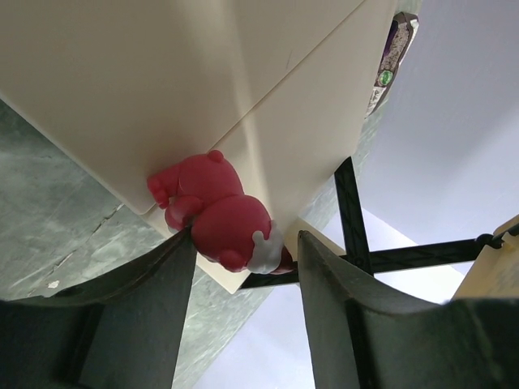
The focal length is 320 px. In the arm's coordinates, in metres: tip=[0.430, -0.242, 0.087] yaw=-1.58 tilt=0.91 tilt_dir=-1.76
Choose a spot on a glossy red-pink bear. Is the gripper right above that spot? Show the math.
Glossy red-pink bear: at (199, 190)
Where the gripper would land: (245, 234)
Offset right in the picture ≈ -0.002 m
Offset up in the picture ≈ 0.017 m
Picture right, in the arm's axes = (cos(yaw), sin(yaw)) = (cos(-1.58), sin(-1.58)) = (-0.009, -1.000)
Picture up, in the arm's axes = (-sin(yaw), cos(yaw)) = (1.000, -0.009)
Move = offset right × picture right + offset up × picture up = -0.002 × (-0.009, -1.000) + 0.017 × (1.000, -0.009) = (0.017, 0.002) m
New position = tip + move = (0.430, -0.242) + (0.017, 0.002) = (0.447, -0.240) m
Distance to move = √(0.017² + 0.002²) = 0.017 m
Lined up (within 0.02 m)? 0.017 < 0.02, so yes
